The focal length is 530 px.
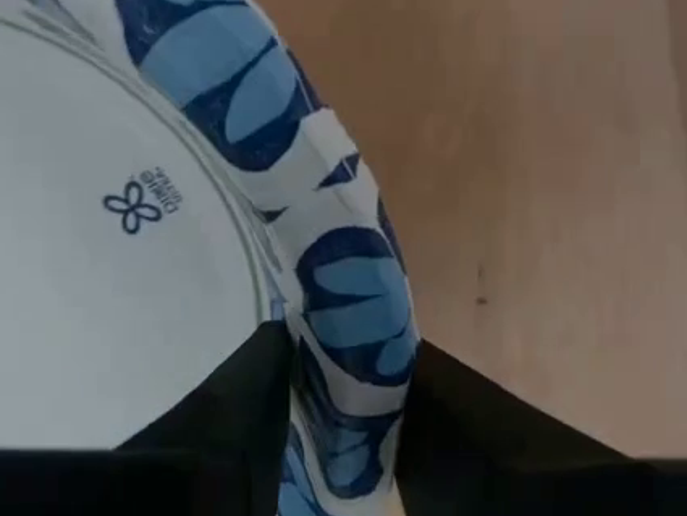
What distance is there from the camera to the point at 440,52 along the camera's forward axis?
9.8 centimetres

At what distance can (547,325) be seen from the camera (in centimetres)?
13.1

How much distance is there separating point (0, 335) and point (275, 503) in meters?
0.091

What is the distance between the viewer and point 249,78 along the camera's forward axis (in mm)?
70

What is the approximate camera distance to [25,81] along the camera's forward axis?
9.9cm

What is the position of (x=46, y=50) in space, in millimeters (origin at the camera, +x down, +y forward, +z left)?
(-40, 95, 58)

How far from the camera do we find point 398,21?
9.5cm

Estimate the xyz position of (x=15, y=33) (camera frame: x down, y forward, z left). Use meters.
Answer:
(-0.043, 0.093, 0.063)

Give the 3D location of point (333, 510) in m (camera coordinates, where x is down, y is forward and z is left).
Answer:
(0.048, 0.101, 0.002)

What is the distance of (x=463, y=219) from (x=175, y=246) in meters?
0.064

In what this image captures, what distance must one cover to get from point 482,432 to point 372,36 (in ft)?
0.229

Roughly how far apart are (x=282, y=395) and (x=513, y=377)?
75mm

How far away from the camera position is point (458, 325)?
13.0 centimetres

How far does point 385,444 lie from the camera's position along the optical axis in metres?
0.092

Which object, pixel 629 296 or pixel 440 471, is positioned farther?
pixel 629 296

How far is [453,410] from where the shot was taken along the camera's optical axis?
7.1cm

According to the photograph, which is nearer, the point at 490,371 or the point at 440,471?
the point at 440,471

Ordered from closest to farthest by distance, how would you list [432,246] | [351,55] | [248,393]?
[248,393]
[351,55]
[432,246]

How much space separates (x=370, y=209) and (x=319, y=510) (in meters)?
0.062

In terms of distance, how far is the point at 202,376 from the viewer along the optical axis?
131 millimetres

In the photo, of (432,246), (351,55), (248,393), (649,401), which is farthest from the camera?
(649,401)
